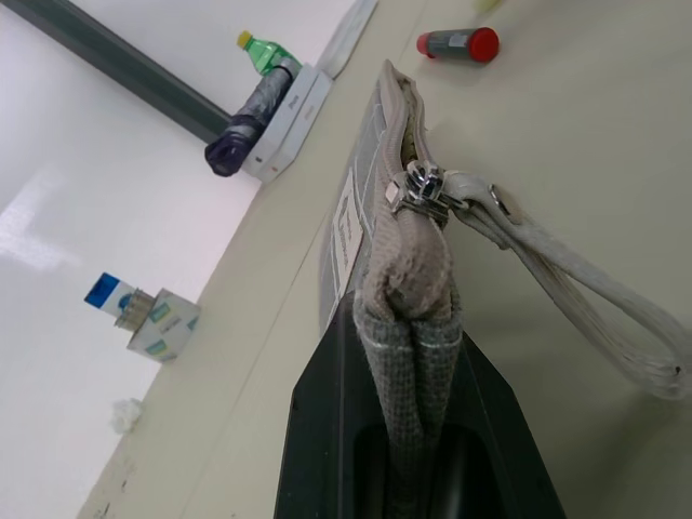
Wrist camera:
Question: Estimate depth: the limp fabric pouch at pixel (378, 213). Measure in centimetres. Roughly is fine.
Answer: 7 centimetres

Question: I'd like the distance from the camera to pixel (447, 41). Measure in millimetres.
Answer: 280 millimetres

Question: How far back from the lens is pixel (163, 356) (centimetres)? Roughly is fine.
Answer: 56 centimetres

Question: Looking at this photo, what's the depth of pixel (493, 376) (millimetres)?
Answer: 71 millimetres

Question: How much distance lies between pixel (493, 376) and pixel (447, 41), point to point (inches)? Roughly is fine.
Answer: 11 inches

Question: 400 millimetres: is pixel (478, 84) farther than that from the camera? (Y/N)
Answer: N

